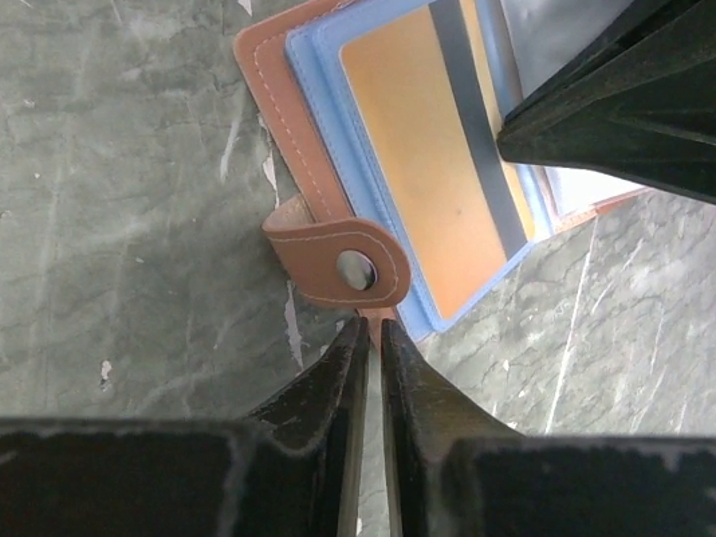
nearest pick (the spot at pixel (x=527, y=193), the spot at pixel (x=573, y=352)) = spot at pixel (x=527, y=193)
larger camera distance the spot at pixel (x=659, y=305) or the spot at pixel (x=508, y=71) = spot at pixel (x=659, y=305)
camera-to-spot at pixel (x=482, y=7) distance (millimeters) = 154
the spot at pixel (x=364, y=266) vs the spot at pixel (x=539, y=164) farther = spot at pixel (x=539, y=164)
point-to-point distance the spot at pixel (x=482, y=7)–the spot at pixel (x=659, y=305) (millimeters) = 182
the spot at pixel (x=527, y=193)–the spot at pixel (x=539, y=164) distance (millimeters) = 18
